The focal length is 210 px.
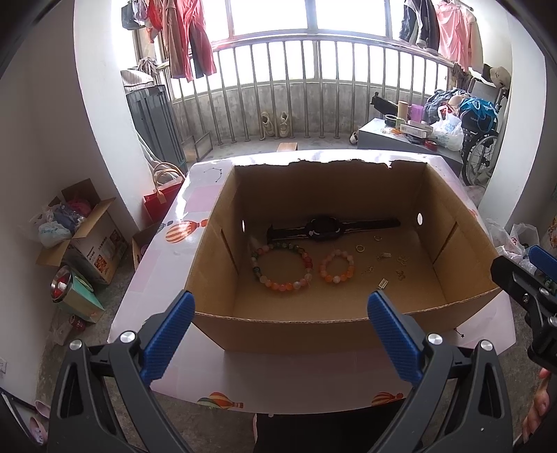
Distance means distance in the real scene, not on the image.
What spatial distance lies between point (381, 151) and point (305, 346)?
590 millimetres

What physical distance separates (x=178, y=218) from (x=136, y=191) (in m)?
0.81

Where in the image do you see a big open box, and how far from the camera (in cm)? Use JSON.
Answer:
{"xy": [285, 330], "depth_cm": 14.6}

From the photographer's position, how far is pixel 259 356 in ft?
0.69

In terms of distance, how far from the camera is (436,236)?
25.5cm

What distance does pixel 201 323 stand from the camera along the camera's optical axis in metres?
0.15

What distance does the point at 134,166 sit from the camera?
3.025ft

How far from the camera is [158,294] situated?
27.9 centimetres

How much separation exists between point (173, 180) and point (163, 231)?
90.3 cm

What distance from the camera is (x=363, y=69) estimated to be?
1.40 m

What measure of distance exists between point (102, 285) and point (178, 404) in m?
0.81

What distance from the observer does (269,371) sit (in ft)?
0.65

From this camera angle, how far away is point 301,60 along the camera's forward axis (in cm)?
142.4

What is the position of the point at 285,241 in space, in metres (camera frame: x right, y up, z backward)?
(0.011, -0.010, -0.330)

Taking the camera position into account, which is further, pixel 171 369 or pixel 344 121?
pixel 344 121

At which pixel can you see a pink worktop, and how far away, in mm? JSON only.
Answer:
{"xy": [295, 377], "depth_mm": 192}

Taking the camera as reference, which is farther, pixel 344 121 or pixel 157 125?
pixel 344 121

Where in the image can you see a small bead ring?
(336,267)

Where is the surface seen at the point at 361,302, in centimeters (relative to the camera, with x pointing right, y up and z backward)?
(10.6, -8.6, -24.7)

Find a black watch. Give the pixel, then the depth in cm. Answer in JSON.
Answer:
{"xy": [324, 228], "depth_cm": 32.7}

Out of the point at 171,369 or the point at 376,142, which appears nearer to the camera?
the point at 171,369

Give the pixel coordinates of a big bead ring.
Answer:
(282, 267)
